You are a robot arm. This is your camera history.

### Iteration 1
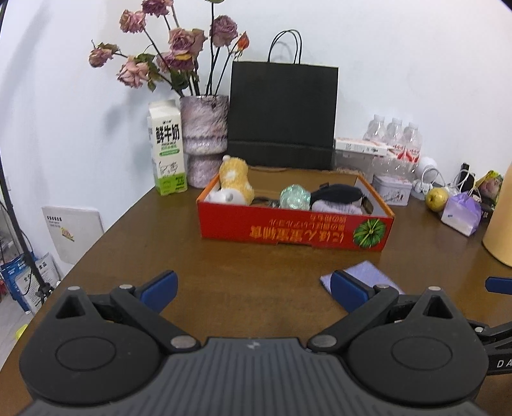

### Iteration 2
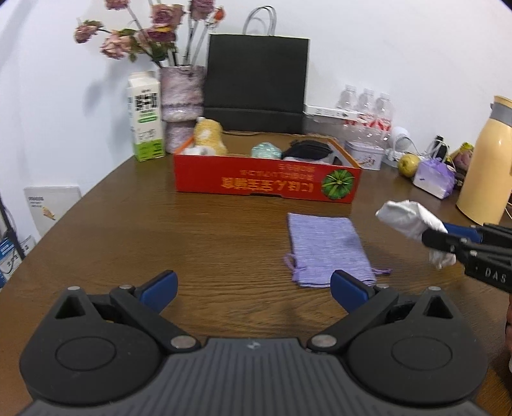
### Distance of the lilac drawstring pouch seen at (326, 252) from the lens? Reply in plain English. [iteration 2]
The depth is 28.9cm.

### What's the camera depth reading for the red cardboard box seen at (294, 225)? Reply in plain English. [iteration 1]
It's roughly 37.4cm from the lens.

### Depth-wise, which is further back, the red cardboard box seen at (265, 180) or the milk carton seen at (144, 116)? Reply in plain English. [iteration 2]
The milk carton is farther.

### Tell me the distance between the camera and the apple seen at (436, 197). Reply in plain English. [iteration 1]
Somewhere near 51.2cm.

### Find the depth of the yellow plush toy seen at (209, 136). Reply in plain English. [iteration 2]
I'd estimate 46.0cm.

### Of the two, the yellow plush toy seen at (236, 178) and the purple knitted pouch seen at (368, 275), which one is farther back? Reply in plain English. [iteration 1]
The yellow plush toy is farther.

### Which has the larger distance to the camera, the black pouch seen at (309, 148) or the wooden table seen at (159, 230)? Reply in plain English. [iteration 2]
Probably the black pouch.

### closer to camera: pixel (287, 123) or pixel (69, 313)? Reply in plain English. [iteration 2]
That would be pixel (69, 313).

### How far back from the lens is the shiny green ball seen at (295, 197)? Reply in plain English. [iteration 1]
About 42.8cm from the camera.

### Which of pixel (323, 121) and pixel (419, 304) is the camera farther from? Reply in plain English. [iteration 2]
Pixel (323, 121) lies farther out.

